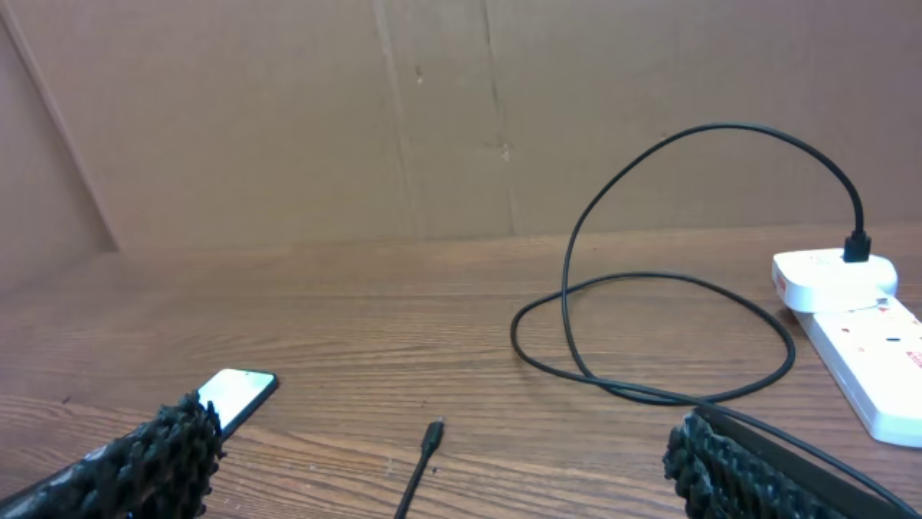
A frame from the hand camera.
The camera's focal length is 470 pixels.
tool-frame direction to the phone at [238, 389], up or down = down
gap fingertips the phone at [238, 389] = 403mm
